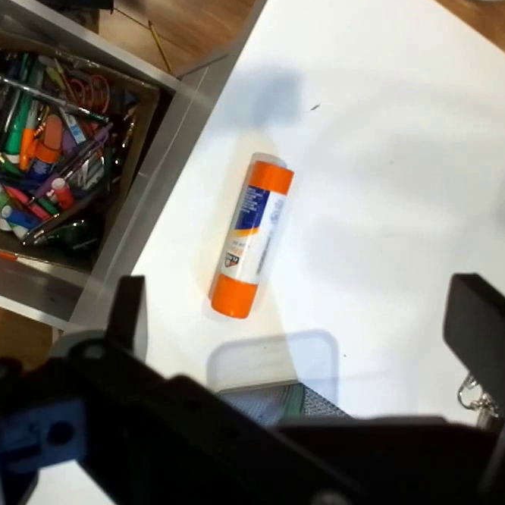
How long is the glue stick seen at (270, 177) please? Answer: 4.2 inches.
how wide would u say the glue stick seen at (270, 177) is Answer: 1.1 inches.
How far back from the lens is the glue stick seen at (270, 177)? Answer: 14.5 inches.
